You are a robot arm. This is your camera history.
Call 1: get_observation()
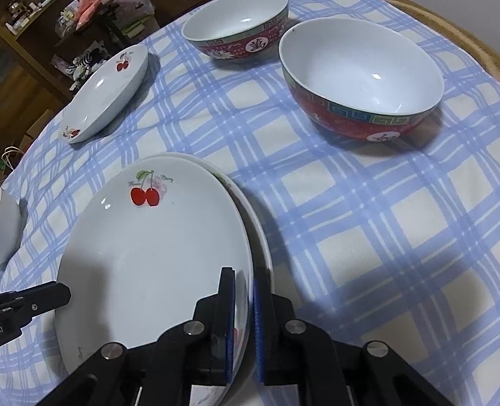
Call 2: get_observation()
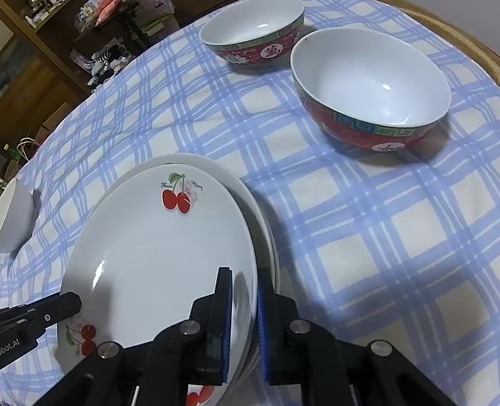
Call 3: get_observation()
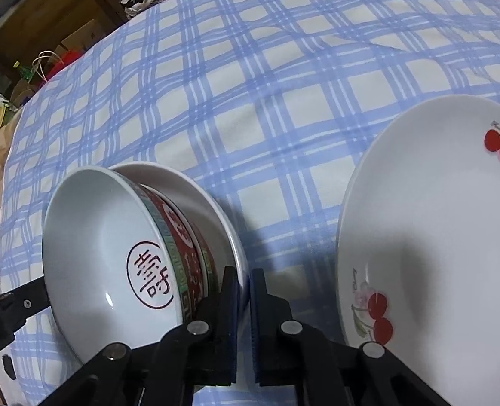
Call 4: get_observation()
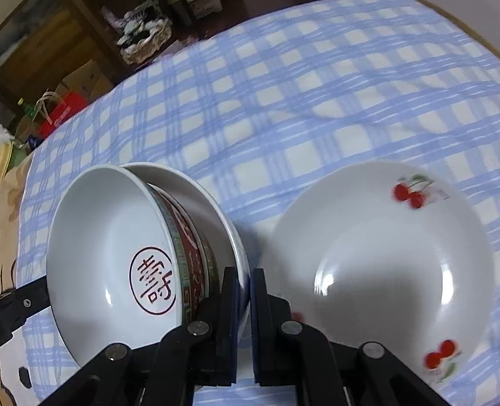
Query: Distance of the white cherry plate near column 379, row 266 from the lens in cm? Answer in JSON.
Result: {"value_cm": 18.5}
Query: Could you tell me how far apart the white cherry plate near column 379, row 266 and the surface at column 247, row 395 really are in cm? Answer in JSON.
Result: {"value_cm": 15.0}
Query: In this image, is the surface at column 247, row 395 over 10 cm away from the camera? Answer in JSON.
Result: {"value": true}
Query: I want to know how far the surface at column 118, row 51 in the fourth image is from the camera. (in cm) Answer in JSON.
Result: {"value_cm": 105.6}
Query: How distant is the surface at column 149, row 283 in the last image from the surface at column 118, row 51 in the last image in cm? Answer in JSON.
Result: {"value_cm": 136.0}
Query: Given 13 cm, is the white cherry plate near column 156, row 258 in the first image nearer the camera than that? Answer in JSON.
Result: {"value": false}
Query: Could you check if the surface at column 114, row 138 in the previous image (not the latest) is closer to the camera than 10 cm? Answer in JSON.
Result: {"value": false}
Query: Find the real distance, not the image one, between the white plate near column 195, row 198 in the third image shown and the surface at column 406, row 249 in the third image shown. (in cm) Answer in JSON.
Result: {"value_cm": 12.0}
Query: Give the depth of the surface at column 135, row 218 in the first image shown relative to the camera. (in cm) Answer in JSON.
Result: {"value_cm": 18.9}
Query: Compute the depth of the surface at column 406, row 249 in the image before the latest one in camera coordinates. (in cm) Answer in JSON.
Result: {"value_cm": 12.9}
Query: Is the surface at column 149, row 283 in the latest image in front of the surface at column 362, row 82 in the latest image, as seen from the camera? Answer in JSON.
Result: {"value": true}
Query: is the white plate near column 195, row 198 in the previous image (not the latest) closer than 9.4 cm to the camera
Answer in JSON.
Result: {"value": false}
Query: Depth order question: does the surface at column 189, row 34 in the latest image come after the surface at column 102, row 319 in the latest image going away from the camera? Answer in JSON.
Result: {"value": true}
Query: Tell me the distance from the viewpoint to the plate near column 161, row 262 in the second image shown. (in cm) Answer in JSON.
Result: {"value_cm": 17.9}
